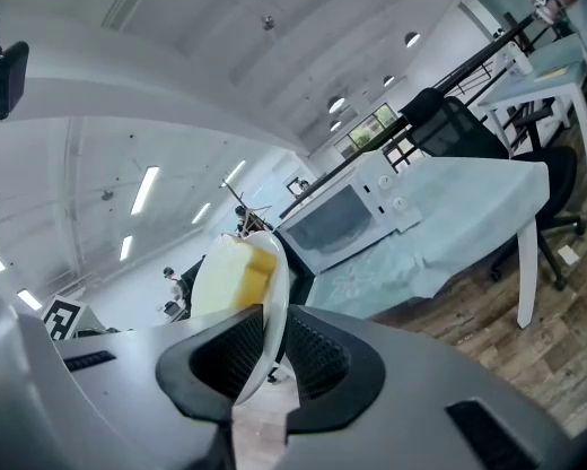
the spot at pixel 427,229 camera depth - 0.40 metres
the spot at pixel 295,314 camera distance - 0.10 metres
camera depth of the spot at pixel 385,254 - 0.47 metres
